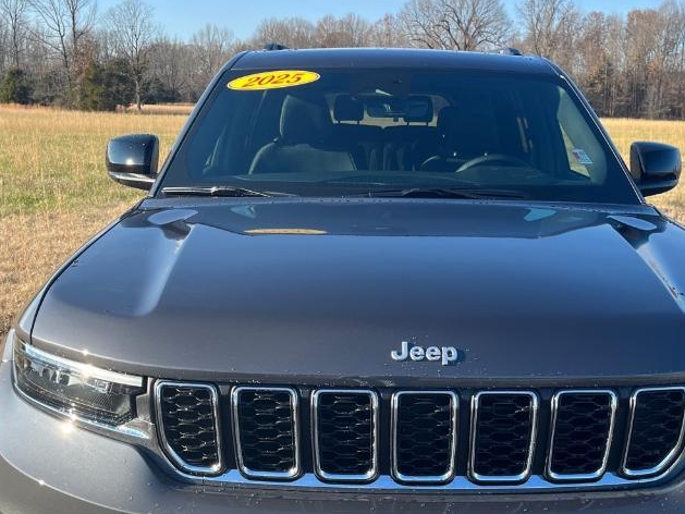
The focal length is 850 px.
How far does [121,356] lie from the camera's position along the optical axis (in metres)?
1.81

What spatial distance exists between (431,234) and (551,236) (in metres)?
0.36

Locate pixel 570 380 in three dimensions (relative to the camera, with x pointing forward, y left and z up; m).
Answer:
(1.70, -0.46, -0.25)

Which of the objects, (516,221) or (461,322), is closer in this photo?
(461,322)

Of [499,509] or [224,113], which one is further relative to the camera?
[224,113]

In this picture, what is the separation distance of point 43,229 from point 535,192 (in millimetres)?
8492

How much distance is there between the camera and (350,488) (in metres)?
1.71

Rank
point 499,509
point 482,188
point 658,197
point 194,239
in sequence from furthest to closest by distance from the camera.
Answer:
point 658,197, point 482,188, point 194,239, point 499,509

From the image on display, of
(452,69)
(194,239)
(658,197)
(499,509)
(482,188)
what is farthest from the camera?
(658,197)

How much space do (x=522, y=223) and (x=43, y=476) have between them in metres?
1.53

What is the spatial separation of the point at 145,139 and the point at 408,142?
109 cm

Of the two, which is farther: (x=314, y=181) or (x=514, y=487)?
(x=314, y=181)

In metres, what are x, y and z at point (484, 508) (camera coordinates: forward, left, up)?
(1.67, -0.29, -0.51)

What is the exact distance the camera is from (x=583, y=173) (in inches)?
126

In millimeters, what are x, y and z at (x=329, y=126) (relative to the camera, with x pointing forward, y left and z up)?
(3412, 49, 514)

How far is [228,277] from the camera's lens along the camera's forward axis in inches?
81.7

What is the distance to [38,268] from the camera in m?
7.65

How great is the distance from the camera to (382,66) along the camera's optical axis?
3668 millimetres

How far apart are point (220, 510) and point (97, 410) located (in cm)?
37

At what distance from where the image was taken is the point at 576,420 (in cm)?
172

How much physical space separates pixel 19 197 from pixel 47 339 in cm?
1279

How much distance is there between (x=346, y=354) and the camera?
1.73 meters

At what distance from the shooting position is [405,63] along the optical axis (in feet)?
12.1
